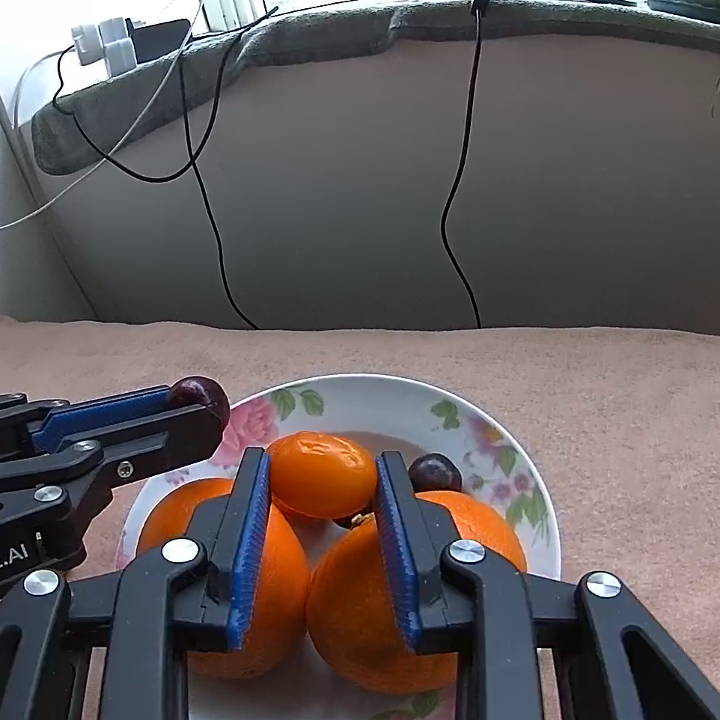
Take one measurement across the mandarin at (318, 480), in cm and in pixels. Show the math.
Actual size: about 2.2 cm
Endpoints: (313, 518), (326, 434)
Size in pixels = sqrt((326 - 313)^2 + (518 - 434)^2) = 85 px
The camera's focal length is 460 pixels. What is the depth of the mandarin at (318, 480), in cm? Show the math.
Distance from the camera = focal length * actual size / size in pixels = 460 * 2.2 / 85 = 11.9 cm
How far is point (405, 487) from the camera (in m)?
0.101
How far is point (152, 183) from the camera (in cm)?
42.9
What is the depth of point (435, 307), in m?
0.433
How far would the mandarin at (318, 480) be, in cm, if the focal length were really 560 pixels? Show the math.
Distance from the camera = focal length * actual size / size in pixels = 560 * 2.2 / 85 = 14.5 cm
